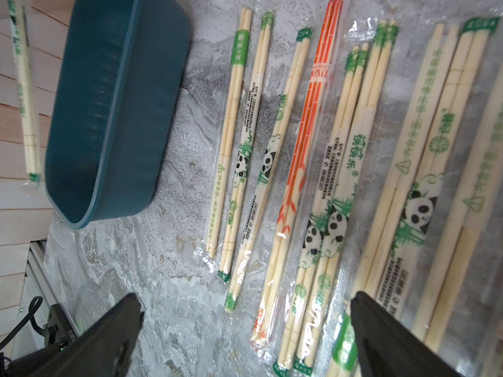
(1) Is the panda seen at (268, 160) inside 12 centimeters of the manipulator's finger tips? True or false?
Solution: True.
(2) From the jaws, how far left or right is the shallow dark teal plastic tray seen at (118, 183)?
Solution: Left: 12 centimeters.
